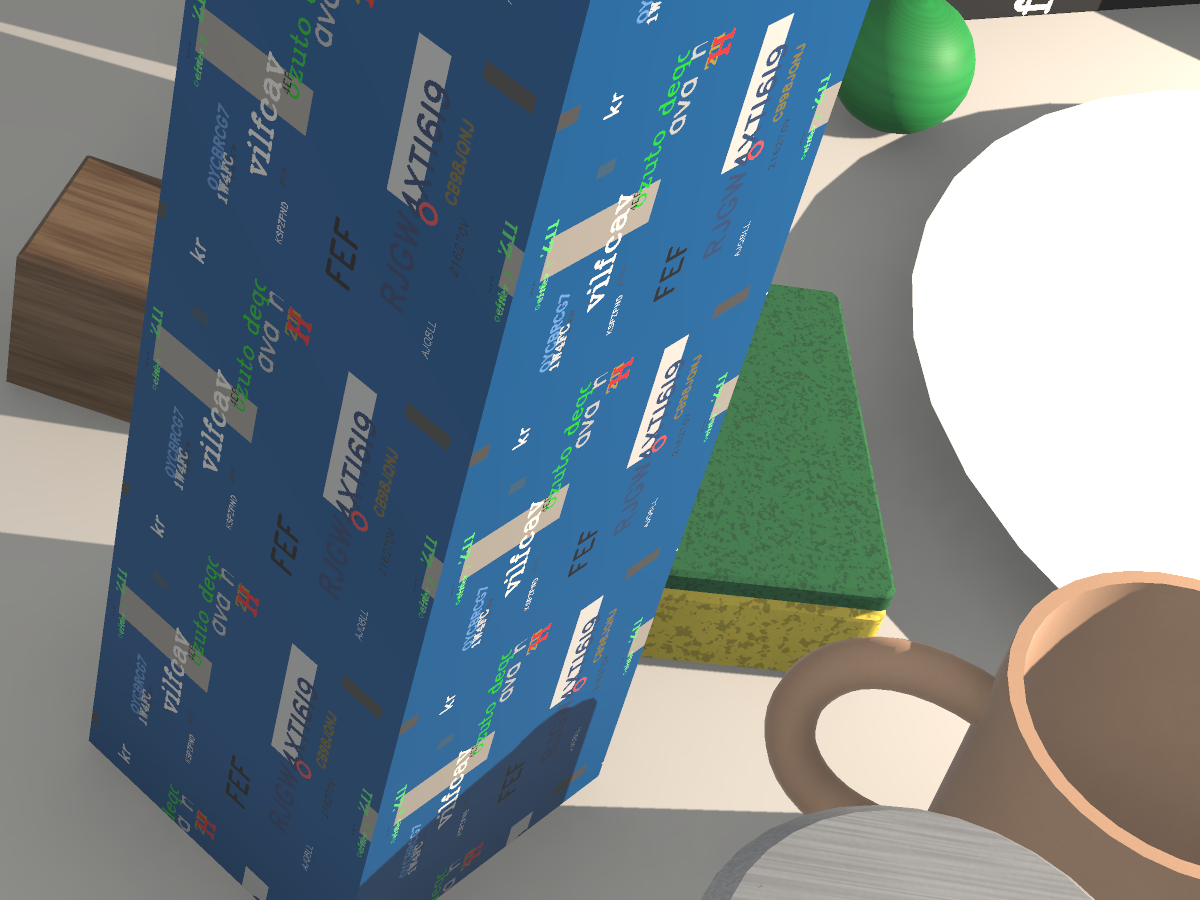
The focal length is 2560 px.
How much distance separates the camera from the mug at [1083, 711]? About 50.9 centimetres from the camera.
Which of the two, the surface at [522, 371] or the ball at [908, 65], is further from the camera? The ball at [908, 65], it's more distant.
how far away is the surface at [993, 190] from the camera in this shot About 67.0 centimetres from the camera.
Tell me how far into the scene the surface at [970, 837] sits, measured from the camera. Looks like 38.5 centimetres.
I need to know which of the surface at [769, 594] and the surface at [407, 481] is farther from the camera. The farther one is the surface at [769, 594].
